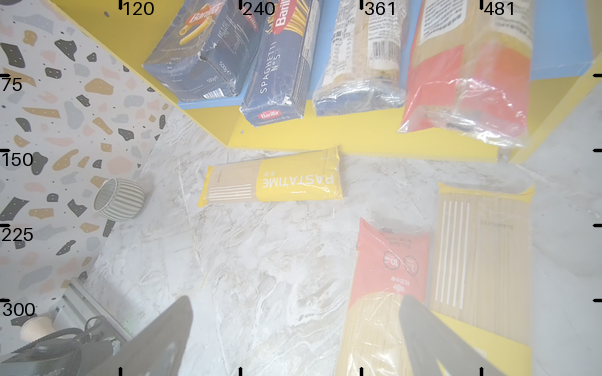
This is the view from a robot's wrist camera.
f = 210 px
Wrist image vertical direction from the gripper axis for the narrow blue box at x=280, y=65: up
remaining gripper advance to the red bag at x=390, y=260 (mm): 122
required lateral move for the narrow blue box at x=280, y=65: left
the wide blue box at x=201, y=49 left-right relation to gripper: left
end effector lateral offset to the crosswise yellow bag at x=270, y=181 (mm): 41 left
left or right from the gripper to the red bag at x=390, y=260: right
